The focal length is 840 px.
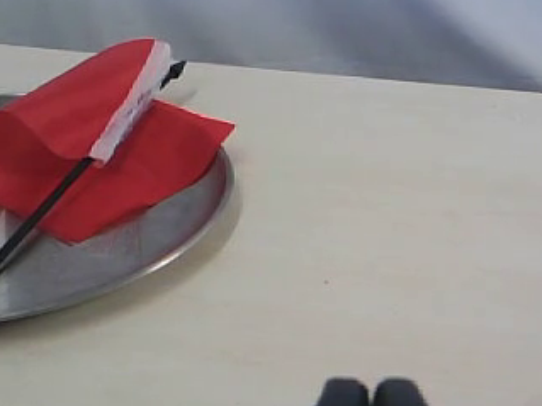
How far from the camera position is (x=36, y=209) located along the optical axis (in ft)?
1.640

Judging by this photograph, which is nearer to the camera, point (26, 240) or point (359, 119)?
point (26, 240)

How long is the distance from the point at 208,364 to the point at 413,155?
243 millimetres

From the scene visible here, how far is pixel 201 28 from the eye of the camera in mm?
851

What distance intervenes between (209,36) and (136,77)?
27.4cm

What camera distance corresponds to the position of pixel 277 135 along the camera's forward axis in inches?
23.51

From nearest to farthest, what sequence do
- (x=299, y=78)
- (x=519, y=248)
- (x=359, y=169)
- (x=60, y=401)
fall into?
(x=60, y=401) → (x=519, y=248) → (x=359, y=169) → (x=299, y=78)

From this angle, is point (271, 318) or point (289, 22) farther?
point (289, 22)

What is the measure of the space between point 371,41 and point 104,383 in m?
0.512

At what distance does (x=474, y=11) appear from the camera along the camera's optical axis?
76.7cm

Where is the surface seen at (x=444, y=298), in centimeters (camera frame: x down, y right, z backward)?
(5.0, 9.1, -43.2)

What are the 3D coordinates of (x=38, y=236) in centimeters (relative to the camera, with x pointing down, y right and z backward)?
(1.9, -12.9, -48.4)

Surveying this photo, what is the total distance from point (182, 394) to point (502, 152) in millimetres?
305

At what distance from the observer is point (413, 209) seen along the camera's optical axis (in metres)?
0.508

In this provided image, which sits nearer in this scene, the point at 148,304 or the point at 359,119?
the point at 148,304

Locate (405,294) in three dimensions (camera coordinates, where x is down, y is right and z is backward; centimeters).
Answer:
(4.8, 7.1, -43.6)

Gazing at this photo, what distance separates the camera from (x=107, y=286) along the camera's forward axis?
0.426 metres

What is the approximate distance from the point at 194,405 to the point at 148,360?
3.8 cm

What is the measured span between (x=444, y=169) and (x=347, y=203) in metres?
0.081

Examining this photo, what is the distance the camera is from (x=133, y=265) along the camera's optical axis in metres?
0.454

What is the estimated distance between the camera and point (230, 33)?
84.3 cm

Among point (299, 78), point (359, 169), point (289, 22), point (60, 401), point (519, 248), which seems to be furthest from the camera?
point (289, 22)

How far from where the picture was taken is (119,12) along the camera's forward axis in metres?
0.884
